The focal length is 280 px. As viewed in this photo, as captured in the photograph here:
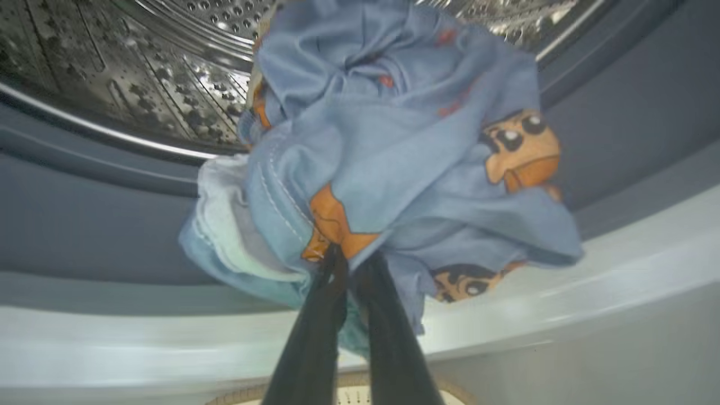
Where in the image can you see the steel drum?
[140, 68]

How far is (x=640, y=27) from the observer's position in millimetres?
88

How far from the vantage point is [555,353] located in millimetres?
370

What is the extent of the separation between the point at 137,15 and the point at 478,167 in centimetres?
40.3

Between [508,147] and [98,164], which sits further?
[98,164]

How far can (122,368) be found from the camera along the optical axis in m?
0.142

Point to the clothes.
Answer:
[394,140]

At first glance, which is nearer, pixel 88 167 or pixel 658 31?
pixel 658 31

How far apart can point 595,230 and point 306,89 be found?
11.6cm

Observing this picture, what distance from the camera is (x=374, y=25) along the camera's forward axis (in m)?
0.110

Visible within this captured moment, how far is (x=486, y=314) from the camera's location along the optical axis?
6.41 inches

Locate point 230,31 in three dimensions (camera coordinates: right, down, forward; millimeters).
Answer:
(-159, -204, 336)

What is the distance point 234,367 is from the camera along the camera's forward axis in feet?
0.542

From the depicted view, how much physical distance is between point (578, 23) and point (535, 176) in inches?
3.21

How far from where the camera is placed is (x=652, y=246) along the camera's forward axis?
0.120 m

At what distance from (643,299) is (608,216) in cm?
9.1

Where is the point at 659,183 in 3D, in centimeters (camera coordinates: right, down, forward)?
(8.8, -0.4, 7.6)

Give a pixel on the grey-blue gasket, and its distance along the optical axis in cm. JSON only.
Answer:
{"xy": [84, 225], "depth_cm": 9.6}

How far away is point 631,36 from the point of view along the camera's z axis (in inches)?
3.55

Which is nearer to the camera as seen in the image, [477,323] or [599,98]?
[599,98]
